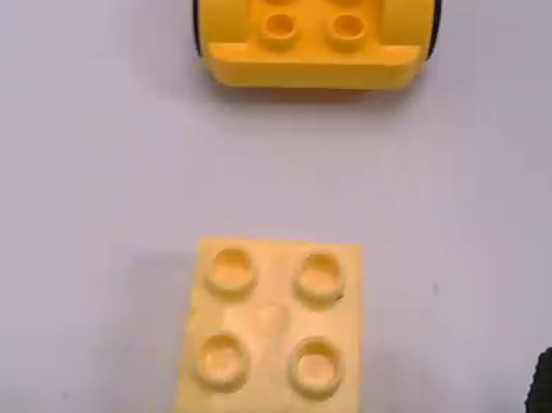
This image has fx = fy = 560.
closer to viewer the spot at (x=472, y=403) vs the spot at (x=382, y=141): The spot at (x=472, y=403).
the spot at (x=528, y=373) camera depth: 12 cm.
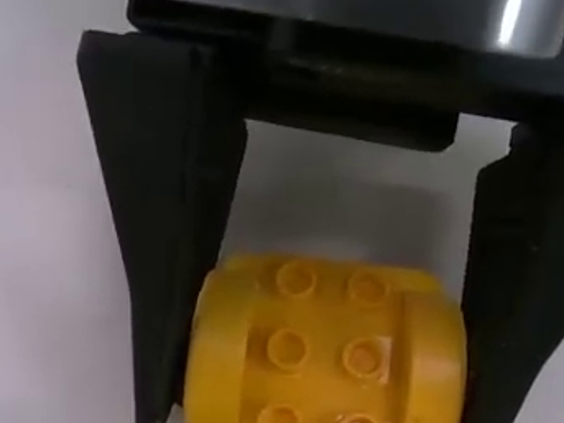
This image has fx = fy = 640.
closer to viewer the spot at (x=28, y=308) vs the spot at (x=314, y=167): The spot at (x=28, y=308).
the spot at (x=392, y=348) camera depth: 12 cm.
